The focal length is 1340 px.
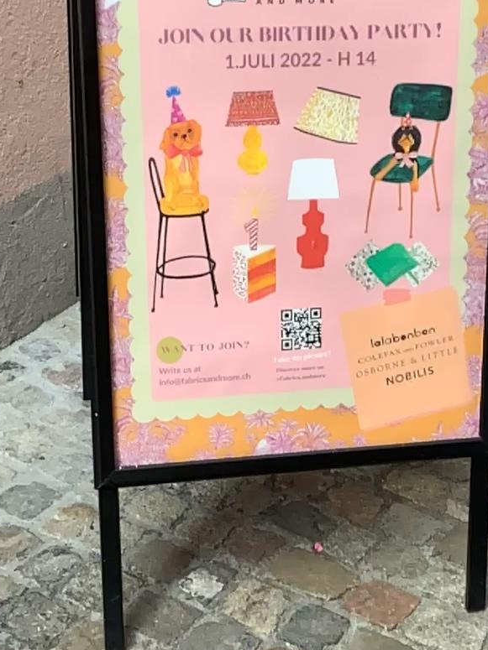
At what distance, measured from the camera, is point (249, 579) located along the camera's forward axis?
221 centimetres

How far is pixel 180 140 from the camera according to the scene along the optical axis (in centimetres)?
189

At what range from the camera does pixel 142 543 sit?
89.2 inches

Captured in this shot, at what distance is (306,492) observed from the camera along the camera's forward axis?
95.8 inches

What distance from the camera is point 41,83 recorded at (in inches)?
102

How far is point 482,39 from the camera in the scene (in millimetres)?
1949

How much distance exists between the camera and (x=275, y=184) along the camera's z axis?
6.33 feet

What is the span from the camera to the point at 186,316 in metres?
1.95
